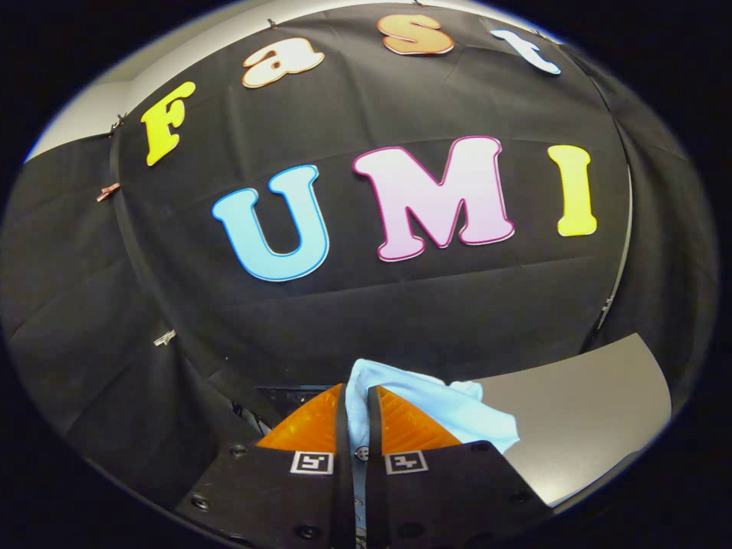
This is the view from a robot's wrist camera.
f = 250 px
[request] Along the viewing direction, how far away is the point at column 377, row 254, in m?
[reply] Somewhere near 0.633 m.
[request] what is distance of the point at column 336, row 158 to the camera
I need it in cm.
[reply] Around 53.2 cm.
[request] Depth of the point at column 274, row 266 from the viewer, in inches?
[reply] I'd estimate 26.1 in.
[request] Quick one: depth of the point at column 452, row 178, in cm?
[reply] About 53.2 cm from the camera.
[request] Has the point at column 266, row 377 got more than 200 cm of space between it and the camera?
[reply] no
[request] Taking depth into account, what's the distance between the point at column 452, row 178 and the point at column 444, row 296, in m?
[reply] Best guess: 0.358 m.
